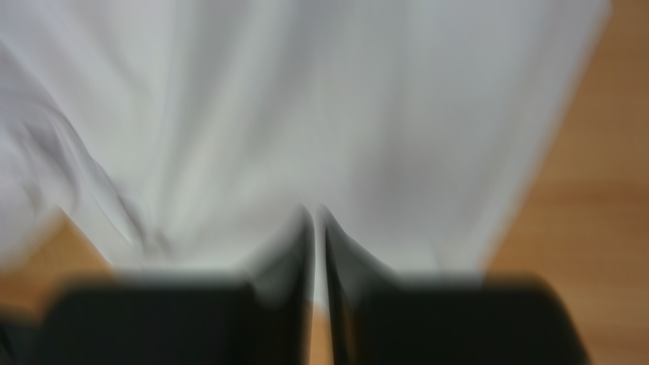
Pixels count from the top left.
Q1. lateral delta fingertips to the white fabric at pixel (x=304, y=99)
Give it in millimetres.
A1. left by 8 mm

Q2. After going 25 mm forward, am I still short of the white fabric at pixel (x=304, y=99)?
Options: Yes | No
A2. Yes

